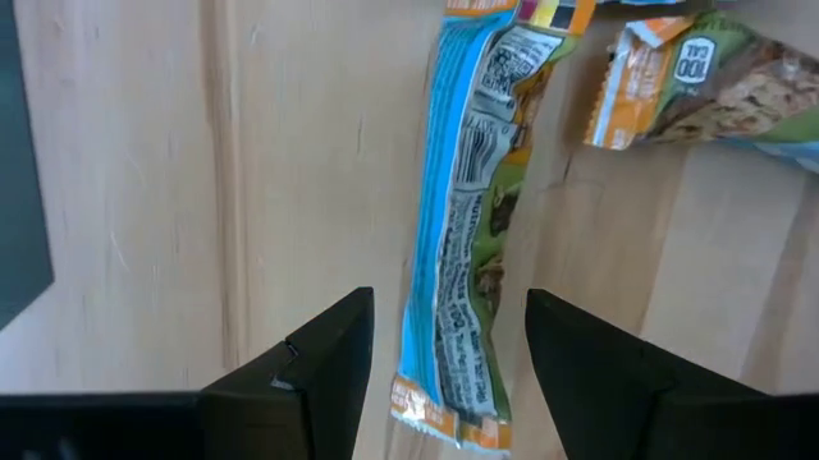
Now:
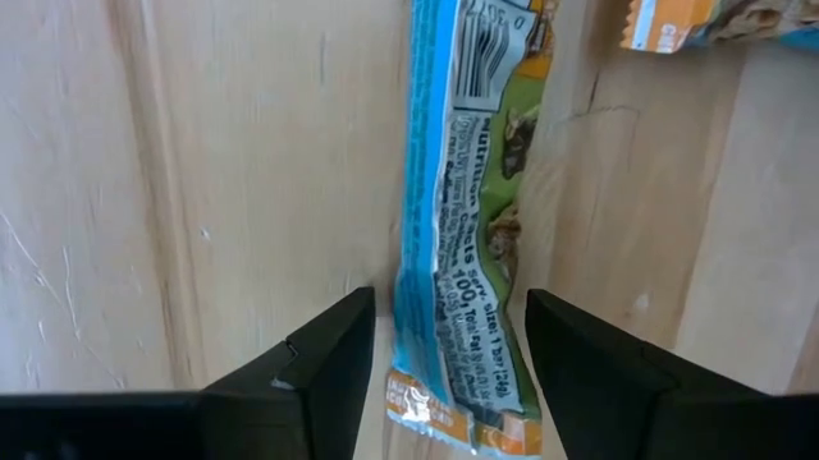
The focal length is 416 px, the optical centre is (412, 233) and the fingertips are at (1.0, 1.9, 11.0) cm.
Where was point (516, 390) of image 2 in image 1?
[492, 398]
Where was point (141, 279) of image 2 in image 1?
[208, 289]
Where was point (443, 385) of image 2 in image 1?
[436, 390]
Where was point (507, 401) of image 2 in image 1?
[485, 406]
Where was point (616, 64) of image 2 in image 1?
[584, 151]
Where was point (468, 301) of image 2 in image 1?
[458, 328]
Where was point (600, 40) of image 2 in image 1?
[570, 135]
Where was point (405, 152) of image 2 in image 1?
[418, 210]
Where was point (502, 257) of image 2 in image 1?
[487, 294]
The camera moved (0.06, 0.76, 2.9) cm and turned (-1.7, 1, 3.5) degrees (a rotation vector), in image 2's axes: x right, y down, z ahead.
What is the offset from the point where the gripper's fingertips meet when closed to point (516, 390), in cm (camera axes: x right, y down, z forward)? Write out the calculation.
Match in image 1: (492, 398)
Lens distortion: small
Corrected for the turn = (492, 398) rotated by (1.7, -1, -3.5) degrees = (493, 378)
Parallax in x = 493 - 516 = -23 px
Pixels from centre = 493 - 412 = 81 px
Depth = (focal length × move right - pixels from centre × move ahead) / parallax = (416 × 0.06 - 81 × 2.9) / (-23) = (24.96 - 234.9) / (-23) = -209.94 / (-23) = 9.1 cm
Right of the camera = (x - centre x) × depth / focal length = (516 - 412) × 9.1 / 416 = 2.3 cm
Down from the camera = (y - centre y) × depth / focal length = (390 - 233) × 9.1 / 416 = 3.4 cm
From the fingertips = (right, down, depth) - fingertips = (2.3, 3.4, 9.1) - (1.0, 1.9, 11.0) = (1.3, 1.5, -1.9) cm
Between the fingers? yes
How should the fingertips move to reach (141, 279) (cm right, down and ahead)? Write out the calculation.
Match in image 1: (208, 289)
Lens distortion: small
Corrected for the turn = (208, 289) rotated by (1.7, -1, -3.5) degrees = (203, 290)
Parallax in x = 203 - 141 = 62 px
Pixels from centre = 203 - 412 = -209 px
Depth = (focal length × move right - pixels from centre × move ahead) / parallax = (416 × 0.06 - (-209) × 2.9) / 62 = (24.96 - (-606.1)) / 62 = 631.06 / 62 = 10.2 cm
Right of the camera = (x - centre x) × depth / focal length = (141 - 412) × 10.2 / 416 = -6.6 cm
Down from the camera = (y - centre y) × depth / focal length = (279 - 233) × 10.2 / 416 = 1.1 cm
From the fingertips = (right, down, depth) - fingertips = (-6.6, 1.1, 10.2) - (1.0, 1.9, 11.0) = (-7.6, -0.8, -0.8) cm
Between the fingers? no
